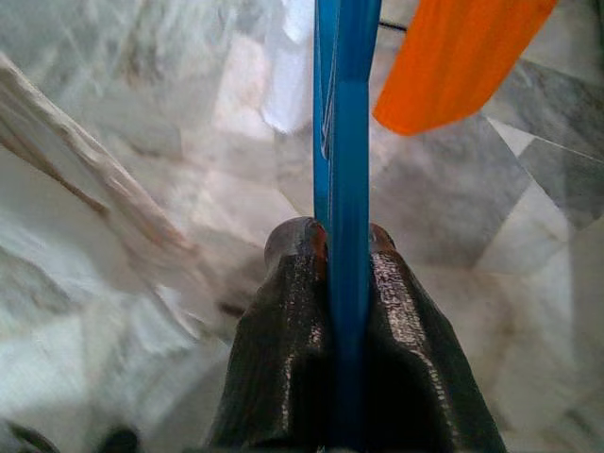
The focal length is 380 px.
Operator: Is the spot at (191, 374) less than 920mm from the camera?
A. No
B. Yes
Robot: B. Yes
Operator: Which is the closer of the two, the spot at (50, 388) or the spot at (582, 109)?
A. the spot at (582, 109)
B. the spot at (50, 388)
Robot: B. the spot at (50, 388)
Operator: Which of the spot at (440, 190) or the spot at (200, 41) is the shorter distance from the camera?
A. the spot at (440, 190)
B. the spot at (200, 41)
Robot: A. the spot at (440, 190)
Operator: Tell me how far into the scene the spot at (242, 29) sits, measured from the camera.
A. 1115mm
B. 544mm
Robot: A. 1115mm
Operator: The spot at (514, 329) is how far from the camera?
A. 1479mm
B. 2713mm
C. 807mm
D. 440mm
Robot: C. 807mm
